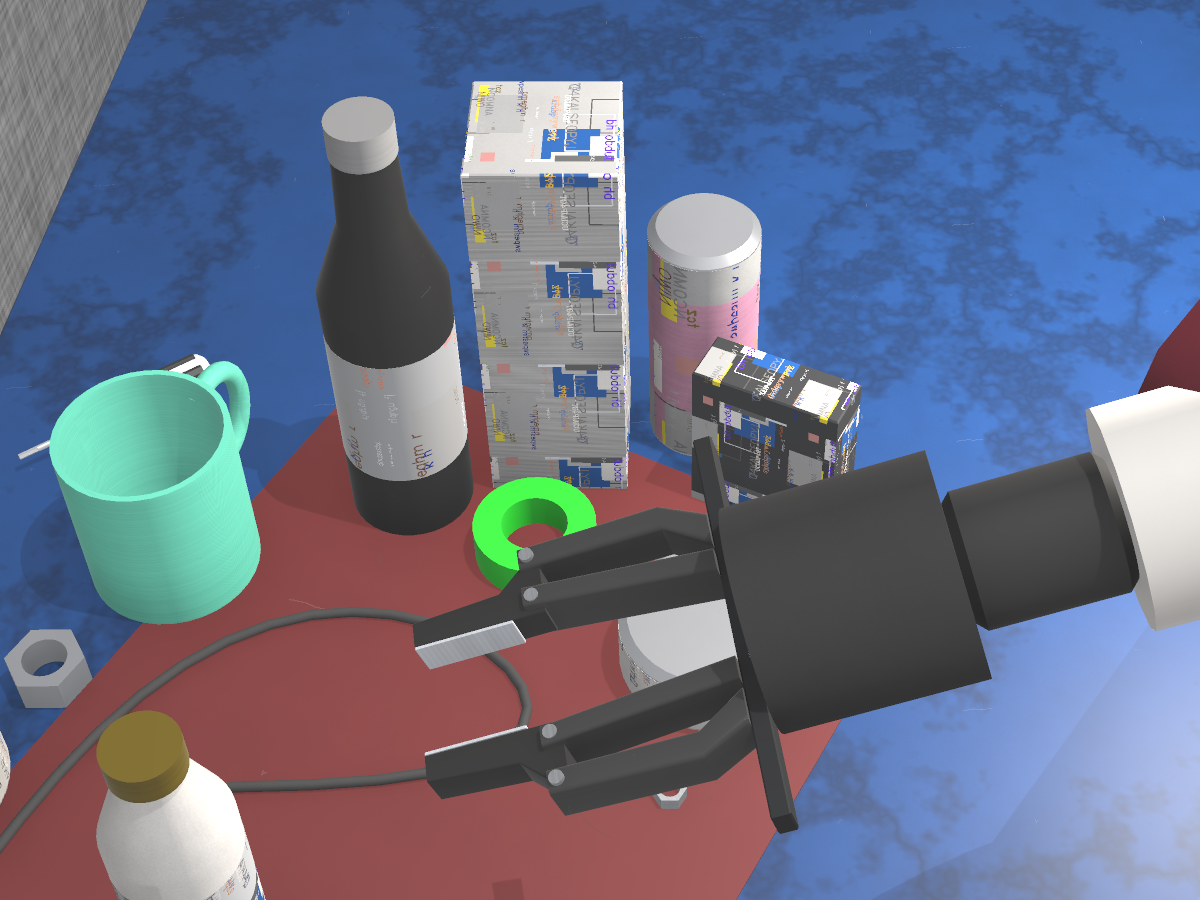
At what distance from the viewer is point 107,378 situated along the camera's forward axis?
3.455 ft

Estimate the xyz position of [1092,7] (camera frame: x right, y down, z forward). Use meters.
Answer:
(0.309, -0.278, 1.250)

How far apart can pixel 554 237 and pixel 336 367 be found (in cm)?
11.9

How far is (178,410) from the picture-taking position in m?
0.94

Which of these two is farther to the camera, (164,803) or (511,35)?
(511,35)

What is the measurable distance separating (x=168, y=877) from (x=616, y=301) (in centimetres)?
32.7

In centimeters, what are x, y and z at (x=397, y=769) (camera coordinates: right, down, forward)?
(-8.9, 14.1, 88.0)

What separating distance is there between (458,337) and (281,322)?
3.85 inches

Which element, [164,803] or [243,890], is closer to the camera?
[164,803]

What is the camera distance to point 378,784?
0.87 m

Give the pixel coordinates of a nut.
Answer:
(44,653)

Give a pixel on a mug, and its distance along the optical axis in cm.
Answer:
(174, 528), 89.3 cm

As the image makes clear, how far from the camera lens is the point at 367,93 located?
1.21 meters

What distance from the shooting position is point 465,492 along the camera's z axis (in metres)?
0.97

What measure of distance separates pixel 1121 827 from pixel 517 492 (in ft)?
1.04

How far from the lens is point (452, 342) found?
90.6cm

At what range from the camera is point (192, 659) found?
91.9cm

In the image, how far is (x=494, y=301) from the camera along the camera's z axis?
0.90 meters
